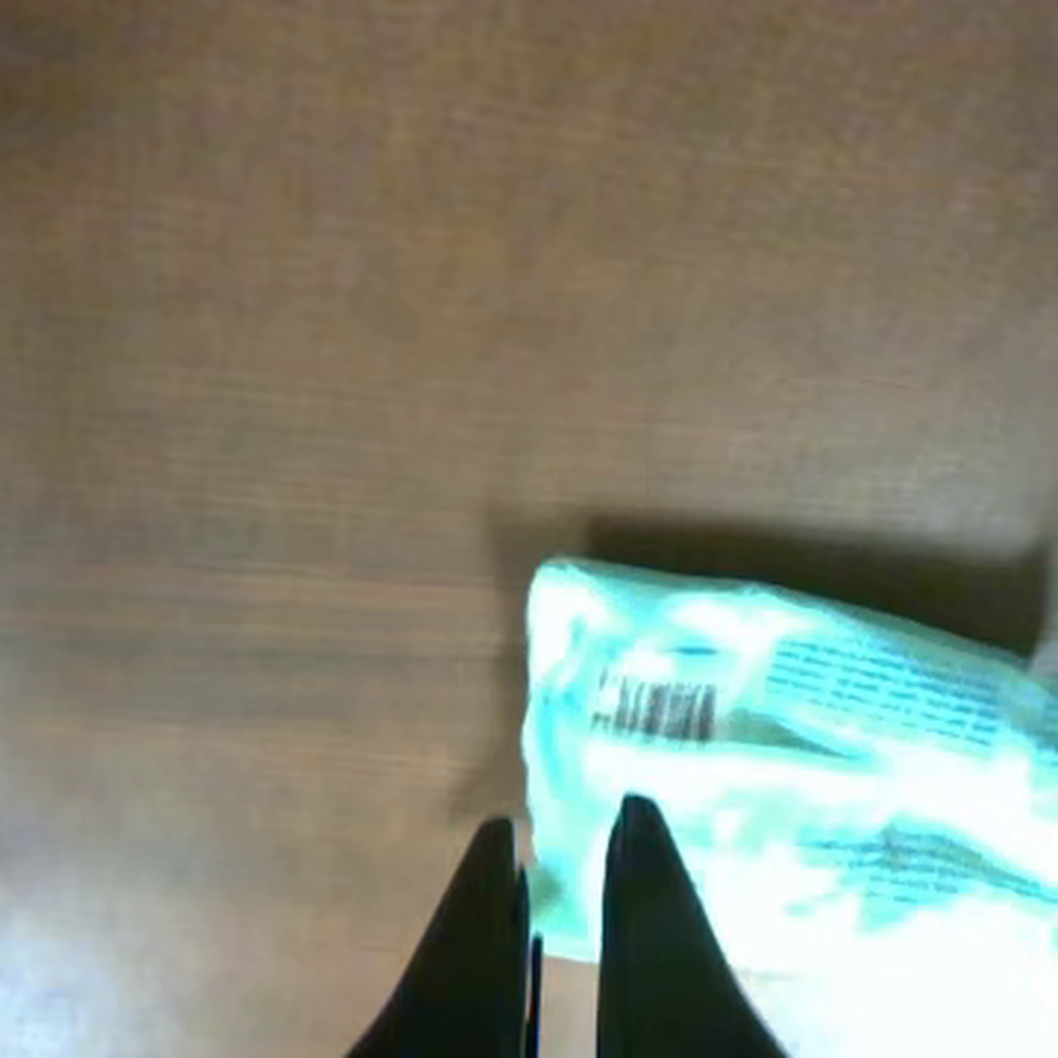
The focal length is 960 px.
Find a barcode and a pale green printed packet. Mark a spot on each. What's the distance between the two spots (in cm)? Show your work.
Barcode: pixel (648, 706), depth ≈ 17.6 cm
Pale green printed packet: pixel (915, 794), depth ≈ 17.2 cm
Difference across the image ≈ 5.1 cm
Depth difference = 17.6 − 17.2 = 0.4 cm
Straight-line distance = √(difference across the image² + depth difference²) = √(5.1² + 0.4²) = 5.1 cm
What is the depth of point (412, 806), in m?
0.204
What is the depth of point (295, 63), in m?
0.148
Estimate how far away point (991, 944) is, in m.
0.176
